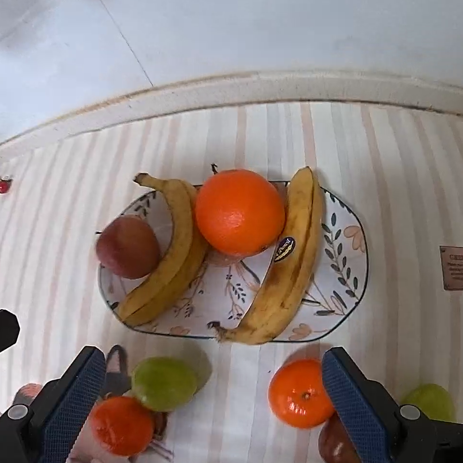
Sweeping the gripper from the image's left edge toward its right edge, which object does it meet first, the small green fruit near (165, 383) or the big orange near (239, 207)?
the small green fruit
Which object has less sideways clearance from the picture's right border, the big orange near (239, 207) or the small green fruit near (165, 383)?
the big orange
